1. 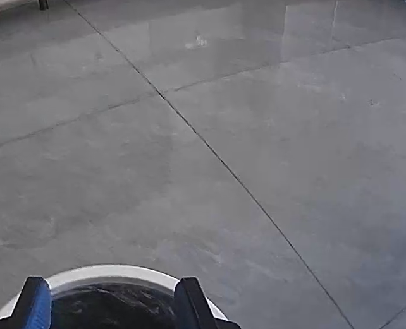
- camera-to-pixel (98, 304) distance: 36.9 cm.
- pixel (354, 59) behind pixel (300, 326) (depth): 71.6 cm.
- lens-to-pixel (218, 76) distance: 115.3 cm.
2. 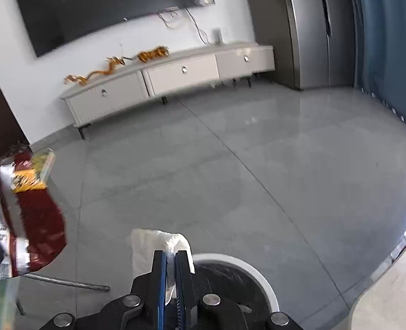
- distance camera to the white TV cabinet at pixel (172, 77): 162.4 cm.
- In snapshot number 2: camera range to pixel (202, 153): 113.4 cm.
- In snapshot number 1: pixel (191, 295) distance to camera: 10.7 cm.
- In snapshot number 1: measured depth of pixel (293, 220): 76.5 cm.
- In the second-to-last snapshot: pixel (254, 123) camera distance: 98.8 cm.
